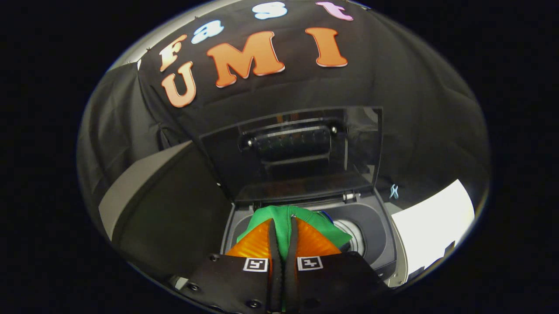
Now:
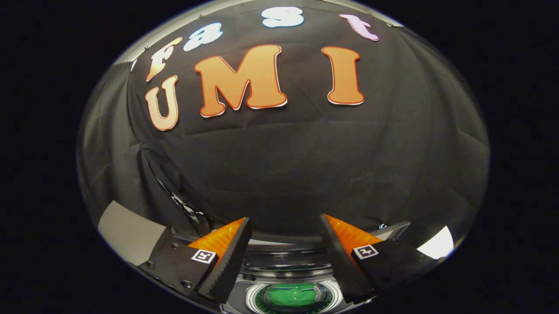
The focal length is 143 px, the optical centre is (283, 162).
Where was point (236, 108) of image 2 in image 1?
[245, 77]
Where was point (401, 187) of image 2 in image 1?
[402, 140]
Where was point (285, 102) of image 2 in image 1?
[284, 68]
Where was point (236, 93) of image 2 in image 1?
[244, 66]
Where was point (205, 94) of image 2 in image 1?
[219, 70]
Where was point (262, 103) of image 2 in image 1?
[266, 70]
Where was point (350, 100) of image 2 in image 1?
[336, 63]
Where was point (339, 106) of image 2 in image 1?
[327, 68]
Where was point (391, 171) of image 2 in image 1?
[388, 123]
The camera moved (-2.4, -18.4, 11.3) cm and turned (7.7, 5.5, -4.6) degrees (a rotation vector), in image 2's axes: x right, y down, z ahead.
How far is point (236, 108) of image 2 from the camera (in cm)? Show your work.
In image 1: (245, 77)
Lens distortion: too large to triangulate
Depth by eye ~ 53.0 cm
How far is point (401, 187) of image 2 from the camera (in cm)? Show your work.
In image 1: (402, 140)
Lens distortion: too large to triangulate
Depth by eye ~ 64.7 cm
